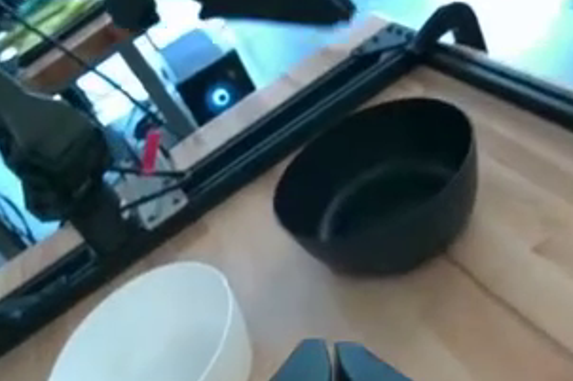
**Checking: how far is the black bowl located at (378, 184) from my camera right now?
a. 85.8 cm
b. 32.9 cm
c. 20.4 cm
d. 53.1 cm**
d

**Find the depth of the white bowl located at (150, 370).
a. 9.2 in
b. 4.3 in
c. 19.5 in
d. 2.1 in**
c

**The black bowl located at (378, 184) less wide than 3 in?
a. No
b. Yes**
a

